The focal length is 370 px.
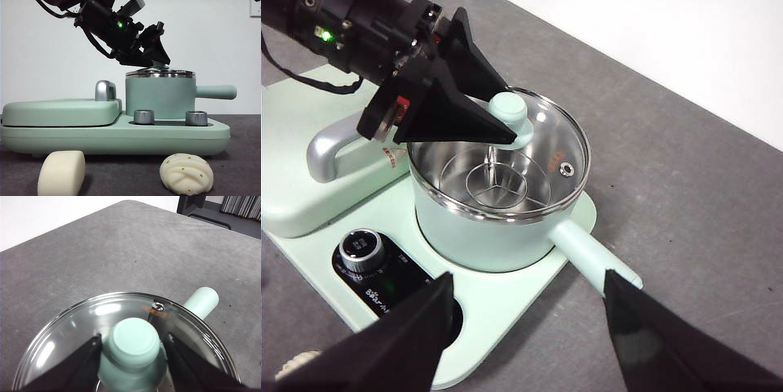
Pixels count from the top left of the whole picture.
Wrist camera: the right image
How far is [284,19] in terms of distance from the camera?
232 mm

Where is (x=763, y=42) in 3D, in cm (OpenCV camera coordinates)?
(35.8, -23.1, 55.9)

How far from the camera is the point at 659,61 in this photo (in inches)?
26.57

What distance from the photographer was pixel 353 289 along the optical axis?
12.07 inches

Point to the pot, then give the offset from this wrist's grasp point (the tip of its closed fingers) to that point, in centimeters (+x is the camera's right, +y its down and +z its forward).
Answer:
(497,184), offset (-3.0, -4.0, 22.2)

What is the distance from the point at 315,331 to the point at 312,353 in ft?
0.12

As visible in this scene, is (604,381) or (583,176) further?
(604,381)

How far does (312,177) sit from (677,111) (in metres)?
0.57

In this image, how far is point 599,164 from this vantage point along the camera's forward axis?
1.747ft

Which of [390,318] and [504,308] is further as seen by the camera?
[504,308]

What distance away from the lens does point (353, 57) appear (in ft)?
0.80

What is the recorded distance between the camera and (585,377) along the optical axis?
13.75 inches

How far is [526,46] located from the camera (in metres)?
0.69

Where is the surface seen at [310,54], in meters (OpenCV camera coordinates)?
(-0.338, -0.216, 0.571)

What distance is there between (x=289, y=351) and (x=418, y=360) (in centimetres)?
30.6

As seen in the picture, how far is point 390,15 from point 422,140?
80mm

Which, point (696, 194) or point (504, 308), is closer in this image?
point (504, 308)

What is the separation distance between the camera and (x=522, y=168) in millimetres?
338
